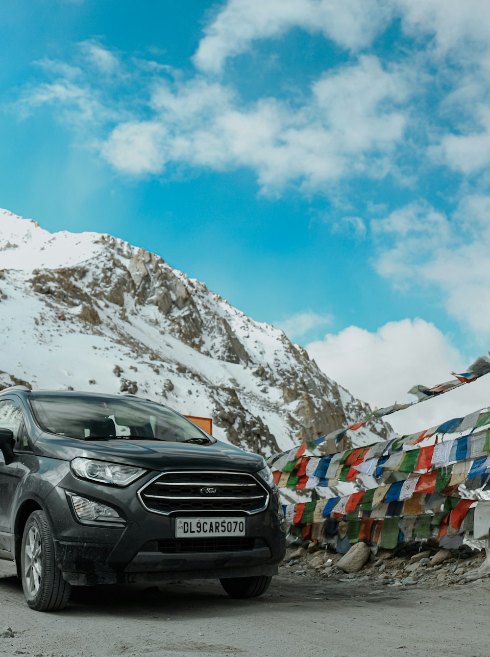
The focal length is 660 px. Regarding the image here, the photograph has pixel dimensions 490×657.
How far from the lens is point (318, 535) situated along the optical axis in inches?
337

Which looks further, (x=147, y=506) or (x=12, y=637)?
(x=147, y=506)

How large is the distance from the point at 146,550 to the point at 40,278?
65970mm

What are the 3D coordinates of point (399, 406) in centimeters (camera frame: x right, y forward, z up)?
(184, 783, -93)

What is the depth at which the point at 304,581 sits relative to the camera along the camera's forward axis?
285 inches

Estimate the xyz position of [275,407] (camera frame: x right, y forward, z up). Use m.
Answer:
(3.48, 75.62, -9.08)

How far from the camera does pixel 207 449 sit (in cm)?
512

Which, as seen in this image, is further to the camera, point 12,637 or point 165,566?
point 165,566

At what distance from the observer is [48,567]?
14.8 ft

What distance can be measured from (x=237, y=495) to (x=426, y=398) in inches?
136

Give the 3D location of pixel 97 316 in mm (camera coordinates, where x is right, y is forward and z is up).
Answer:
(-13829, 61531, 1174)

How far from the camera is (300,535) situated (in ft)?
29.1

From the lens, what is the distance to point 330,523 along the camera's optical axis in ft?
27.3

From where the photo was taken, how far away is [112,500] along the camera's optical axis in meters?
4.47

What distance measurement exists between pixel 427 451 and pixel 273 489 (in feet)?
8.04

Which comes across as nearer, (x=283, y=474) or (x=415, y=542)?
(x=415, y=542)

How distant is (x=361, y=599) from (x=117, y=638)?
105 inches

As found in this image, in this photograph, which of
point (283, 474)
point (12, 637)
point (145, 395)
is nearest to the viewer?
point (12, 637)

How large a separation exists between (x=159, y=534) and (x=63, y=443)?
1005 mm

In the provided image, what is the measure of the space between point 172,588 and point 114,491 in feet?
7.03

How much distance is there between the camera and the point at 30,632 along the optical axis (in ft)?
13.0

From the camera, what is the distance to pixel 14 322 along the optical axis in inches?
1686

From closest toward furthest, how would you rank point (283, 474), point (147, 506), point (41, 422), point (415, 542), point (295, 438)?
point (147, 506), point (41, 422), point (415, 542), point (283, 474), point (295, 438)
